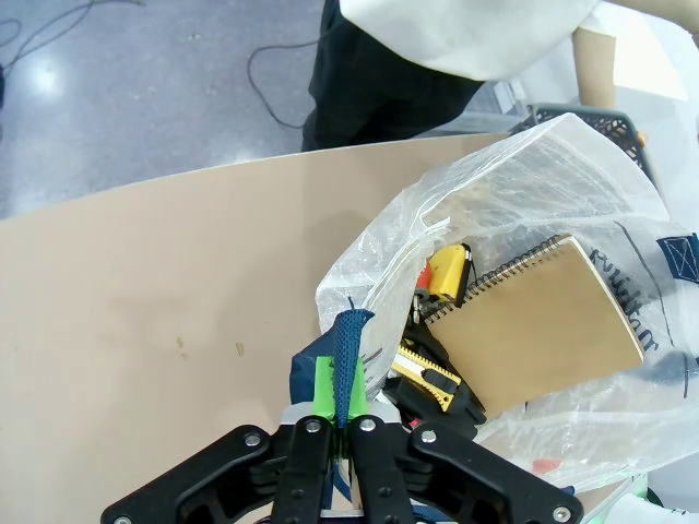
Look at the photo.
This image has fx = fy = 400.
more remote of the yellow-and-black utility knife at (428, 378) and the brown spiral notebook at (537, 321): The yellow-and-black utility knife
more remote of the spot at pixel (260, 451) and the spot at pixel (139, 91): The spot at pixel (139, 91)
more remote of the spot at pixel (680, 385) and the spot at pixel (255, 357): The spot at pixel (255, 357)
